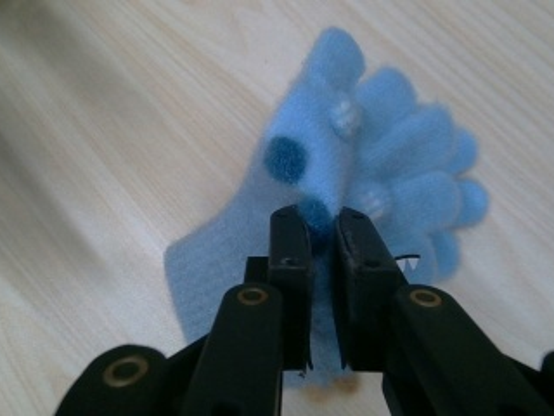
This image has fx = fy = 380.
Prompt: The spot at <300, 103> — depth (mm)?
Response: 95 mm

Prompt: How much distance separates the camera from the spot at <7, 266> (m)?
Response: 0.179 m

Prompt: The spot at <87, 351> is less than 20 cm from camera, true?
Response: yes

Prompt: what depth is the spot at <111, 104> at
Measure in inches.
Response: 7.5 in

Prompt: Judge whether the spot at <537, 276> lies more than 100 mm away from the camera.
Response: yes

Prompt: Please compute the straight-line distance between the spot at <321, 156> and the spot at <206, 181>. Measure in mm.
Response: 97 mm

